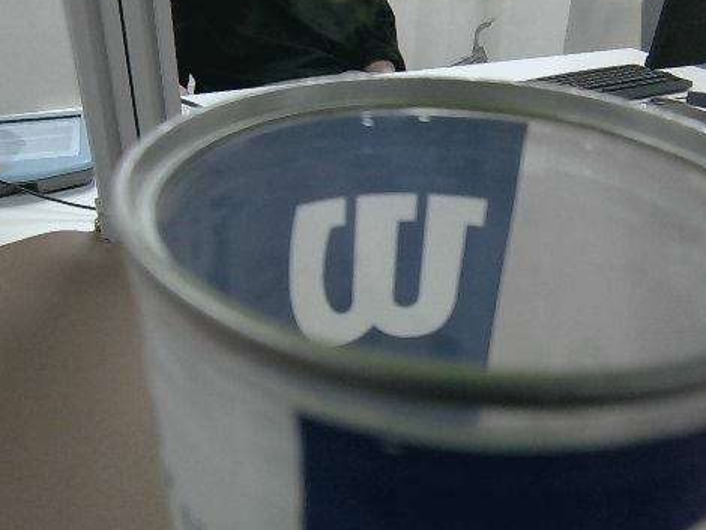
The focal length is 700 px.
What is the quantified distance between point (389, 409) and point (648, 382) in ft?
0.103

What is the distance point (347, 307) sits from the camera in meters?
0.150

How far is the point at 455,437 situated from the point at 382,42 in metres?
1.629

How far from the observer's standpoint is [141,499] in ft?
1.000

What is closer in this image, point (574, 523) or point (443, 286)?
point (574, 523)

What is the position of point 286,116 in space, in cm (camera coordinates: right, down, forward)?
(-1.3, -2.9, 13.8)

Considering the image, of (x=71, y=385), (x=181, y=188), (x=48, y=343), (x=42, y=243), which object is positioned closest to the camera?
(x=181, y=188)

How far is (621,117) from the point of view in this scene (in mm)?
144

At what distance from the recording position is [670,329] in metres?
0.142

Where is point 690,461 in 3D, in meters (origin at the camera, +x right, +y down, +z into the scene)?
(0.043, 0.025, 0.088)

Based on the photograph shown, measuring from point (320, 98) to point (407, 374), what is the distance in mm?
82

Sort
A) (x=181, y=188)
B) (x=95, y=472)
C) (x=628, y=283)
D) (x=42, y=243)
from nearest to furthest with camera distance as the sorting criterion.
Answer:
(x=181, y=188) < (x=628, y=283) < (x=95, y=472) < (x=42, y=243)

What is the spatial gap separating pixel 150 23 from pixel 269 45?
1.118 metres

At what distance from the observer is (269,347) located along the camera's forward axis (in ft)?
0.257

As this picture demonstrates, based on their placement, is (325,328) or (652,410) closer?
(652,410)

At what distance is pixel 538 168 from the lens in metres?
0.148

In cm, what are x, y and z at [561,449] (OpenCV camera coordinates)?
(2.3, 2.0, 7.7)

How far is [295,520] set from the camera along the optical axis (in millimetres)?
82

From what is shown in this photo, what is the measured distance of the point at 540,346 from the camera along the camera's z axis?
0.503ft

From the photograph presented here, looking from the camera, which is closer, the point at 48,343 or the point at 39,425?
the point at 39,425

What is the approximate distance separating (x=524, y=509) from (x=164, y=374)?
0.049 meters

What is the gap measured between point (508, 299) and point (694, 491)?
68 mm

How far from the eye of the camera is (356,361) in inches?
2.96
